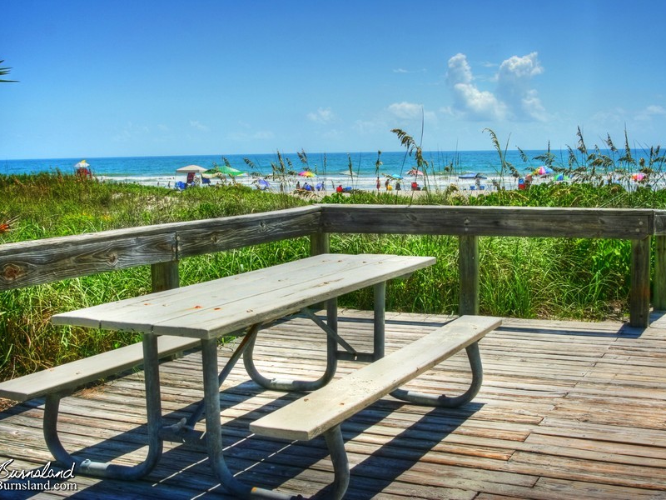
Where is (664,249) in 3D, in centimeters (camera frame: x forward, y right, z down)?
(662, 272, 0)

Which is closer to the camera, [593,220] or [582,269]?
[593,220]

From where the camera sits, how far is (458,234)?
6292 mm

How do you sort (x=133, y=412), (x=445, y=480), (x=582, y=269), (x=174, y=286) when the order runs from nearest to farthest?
(x=445, y=480)
(x=133, y=412)
(x=174, y=286)
(x=582, y=269)

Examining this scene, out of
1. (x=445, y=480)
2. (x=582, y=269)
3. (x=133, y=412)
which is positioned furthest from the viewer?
(x=582, y=269)

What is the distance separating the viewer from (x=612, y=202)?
7758 millimetres

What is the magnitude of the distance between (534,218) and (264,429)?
3.89 meters

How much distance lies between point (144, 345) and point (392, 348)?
8.71ft

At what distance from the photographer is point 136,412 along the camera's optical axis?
4286 mm

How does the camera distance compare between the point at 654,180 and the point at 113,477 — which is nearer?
the point at 113,477

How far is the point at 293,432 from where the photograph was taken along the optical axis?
2621 millimetres

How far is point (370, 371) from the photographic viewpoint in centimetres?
345

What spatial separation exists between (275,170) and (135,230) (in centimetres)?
401

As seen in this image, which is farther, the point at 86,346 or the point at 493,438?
the point at 86,346

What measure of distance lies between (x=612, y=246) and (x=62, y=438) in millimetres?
4967

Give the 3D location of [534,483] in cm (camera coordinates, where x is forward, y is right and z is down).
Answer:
(325, 81, 94)

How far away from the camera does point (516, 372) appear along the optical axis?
4.96 metres

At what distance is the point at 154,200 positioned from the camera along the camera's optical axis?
43.8 ft

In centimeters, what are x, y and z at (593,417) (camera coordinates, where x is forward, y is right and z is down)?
(406, 131, 84)

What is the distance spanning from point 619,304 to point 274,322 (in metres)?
2.92

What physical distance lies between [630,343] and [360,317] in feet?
6.94

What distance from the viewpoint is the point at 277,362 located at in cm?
528

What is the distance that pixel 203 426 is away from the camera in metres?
4.23
